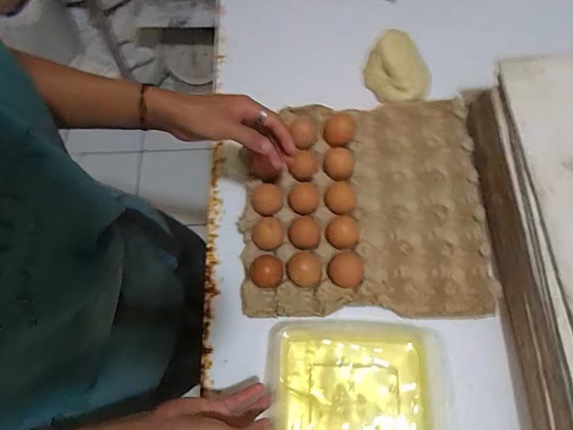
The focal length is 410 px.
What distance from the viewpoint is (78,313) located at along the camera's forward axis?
35.5cm

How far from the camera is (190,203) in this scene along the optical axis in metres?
1.529

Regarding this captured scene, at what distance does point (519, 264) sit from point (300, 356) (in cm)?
29.6

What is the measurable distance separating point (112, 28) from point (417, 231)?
1.240 m

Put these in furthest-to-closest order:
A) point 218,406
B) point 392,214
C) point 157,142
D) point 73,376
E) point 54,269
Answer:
1. point 157,142
2. point 392,214
3. point 218,406
4. point 73,376
5. point 54,269

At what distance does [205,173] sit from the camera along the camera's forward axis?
1.527m

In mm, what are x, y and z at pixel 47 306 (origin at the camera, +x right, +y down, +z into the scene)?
(-184, 70, 314)

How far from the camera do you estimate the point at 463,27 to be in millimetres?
1104

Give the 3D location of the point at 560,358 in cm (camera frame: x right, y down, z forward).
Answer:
(29.4, 15.4, 43.8)

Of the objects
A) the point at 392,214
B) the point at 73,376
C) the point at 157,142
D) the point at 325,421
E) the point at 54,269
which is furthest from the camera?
the point at 157,142

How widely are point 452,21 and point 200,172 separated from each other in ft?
3.127

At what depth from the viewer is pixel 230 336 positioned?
0.545 m

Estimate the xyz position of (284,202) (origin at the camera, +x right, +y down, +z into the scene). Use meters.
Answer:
(-0.003, -0.017, 0.547)

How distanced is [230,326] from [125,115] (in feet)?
0.972

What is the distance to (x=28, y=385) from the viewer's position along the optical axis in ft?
1.011

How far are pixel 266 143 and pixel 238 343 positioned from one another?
274 mm

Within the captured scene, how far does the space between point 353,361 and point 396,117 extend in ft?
1.145

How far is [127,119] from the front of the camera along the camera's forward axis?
440mm

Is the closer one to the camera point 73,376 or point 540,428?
point 73,376

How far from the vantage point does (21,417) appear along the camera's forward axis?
0.316m

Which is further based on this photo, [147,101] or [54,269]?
[147,101]

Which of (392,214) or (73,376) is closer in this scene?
(73,376)

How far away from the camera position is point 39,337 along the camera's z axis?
30.2 centimetres
